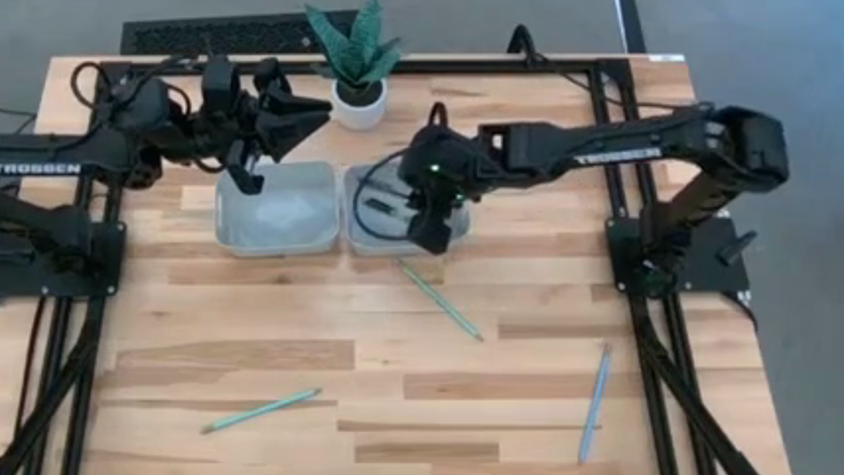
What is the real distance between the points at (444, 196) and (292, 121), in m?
0.292
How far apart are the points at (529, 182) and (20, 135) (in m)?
0.591
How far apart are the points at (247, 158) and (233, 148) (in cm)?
3.0
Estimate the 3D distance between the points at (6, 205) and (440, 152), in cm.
56.2
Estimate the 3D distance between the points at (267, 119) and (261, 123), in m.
0.010
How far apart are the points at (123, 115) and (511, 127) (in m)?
0.454
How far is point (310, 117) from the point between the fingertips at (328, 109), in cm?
2.4
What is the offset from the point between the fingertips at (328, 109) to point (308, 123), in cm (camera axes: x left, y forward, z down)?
2.1, -0.6, 1.6
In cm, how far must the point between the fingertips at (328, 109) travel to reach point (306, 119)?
2.8
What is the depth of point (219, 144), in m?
0.713
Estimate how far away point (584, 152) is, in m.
0.724
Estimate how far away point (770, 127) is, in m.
0.680
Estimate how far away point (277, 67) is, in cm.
77.3
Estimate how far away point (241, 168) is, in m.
0.640
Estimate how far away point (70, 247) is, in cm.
89.2
